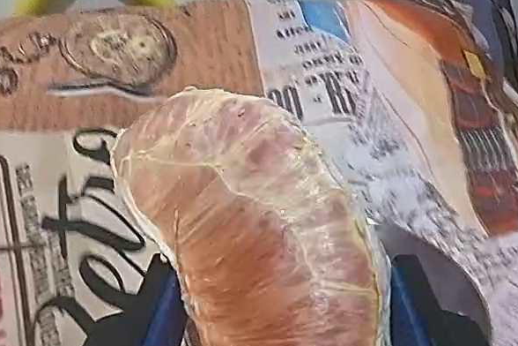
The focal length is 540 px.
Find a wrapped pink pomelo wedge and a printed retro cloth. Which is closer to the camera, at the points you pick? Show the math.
Wrapped pink pomelo wedge: pixel (278, 319), depth ~ 10.9 cm
Printed retro cloth: pixel (5, 196), depth ~ 39.8 cm
Comparison: 10.9 < 39.8
Closer to the camera: wrapped pink pomelo wedge
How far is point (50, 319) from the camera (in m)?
0.31
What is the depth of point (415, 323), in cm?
9.8
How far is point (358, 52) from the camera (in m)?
0.58
